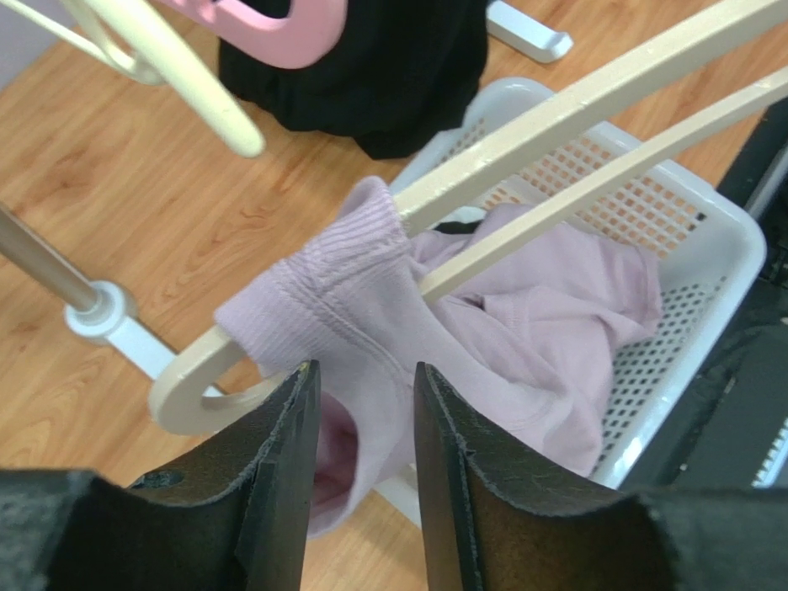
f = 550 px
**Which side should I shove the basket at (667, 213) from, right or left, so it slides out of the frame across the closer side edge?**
Left

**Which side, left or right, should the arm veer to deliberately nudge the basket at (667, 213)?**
Right

